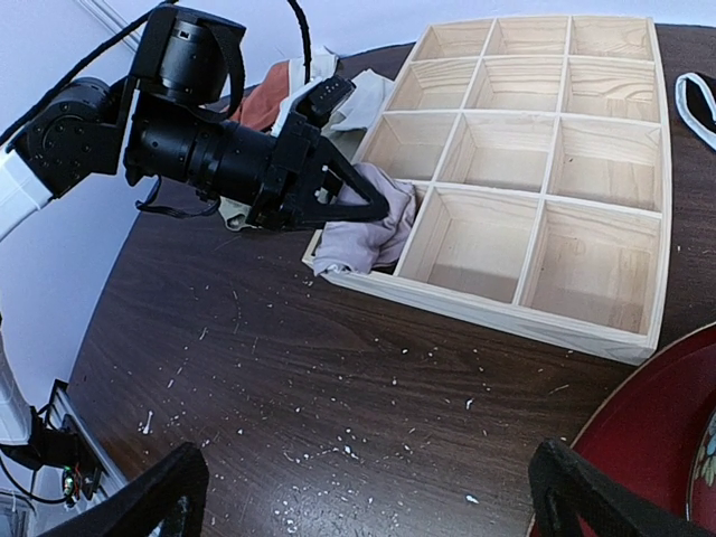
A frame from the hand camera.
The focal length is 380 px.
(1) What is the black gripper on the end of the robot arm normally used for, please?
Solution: Grasping and moving objects
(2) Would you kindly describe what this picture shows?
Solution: A black robotic gripper on a white arm holds a mauve cloth at a corner compartment of a divided wooden tray on a dark table, with more fabric items nearby and a red object at the lower right.
(3) From the camera, how far is the underwear @ (360, 233) (cm)? A rough figure will do.
Solution: 29
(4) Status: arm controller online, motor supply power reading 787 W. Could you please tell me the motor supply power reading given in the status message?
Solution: 787 W
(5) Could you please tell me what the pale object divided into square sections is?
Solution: It is a wooden tray with compartments.
(6) The wooden tray @ (526, 324) and point (430, 339): which of them is farther from the lens?
Solution: point (430, 339)
(7) Which sits closer to the camera, point (577, 163) or point (525, 402), in this frame?
Solution: point (525, 402)
